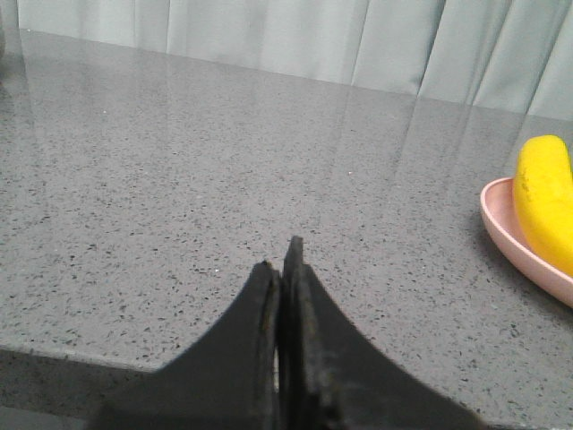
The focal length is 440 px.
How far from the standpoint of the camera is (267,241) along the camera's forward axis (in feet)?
0.908

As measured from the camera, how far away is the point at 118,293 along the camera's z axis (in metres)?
0.216

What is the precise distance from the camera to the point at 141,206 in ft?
0.956

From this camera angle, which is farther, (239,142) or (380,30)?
(380,30)

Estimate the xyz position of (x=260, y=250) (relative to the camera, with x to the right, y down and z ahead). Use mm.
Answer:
(-17, 34, 266)

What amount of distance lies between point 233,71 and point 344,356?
68.1 centimetres

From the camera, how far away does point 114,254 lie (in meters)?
0.242

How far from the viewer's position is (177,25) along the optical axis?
0.729 m

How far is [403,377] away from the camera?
68 mm

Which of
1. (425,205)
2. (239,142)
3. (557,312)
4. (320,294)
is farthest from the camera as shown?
(239,142)

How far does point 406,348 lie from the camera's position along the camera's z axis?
0.692 ft

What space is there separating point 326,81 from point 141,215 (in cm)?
54.0

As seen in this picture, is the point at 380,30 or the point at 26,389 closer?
the point at 26,389

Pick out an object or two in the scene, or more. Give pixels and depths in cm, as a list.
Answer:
- banana (545,202): 29.4 cm

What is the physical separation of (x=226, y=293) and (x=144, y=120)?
0.273 m

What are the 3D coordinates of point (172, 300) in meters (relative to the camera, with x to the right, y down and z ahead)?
(-0.056, 0.052, 0.217)

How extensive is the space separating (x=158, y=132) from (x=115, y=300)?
9.34 inches

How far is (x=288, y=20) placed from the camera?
0.717 metres
